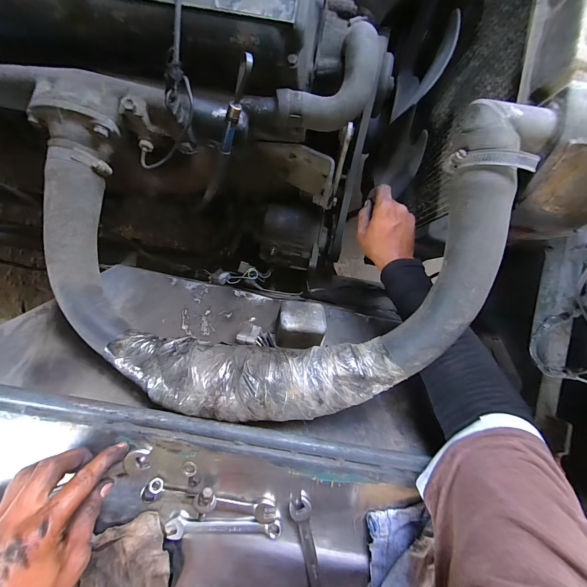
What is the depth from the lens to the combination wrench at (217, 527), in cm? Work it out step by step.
Edges: (164, 528), (281, 528)
True size across the view ~ 12.8 cm
Apparent size = 281 - 164 = 117 px
Focal length ~ 290 px
Depth = focal length * true size / apparent size = 290 * 12.8 / 117 = 31.7 cm
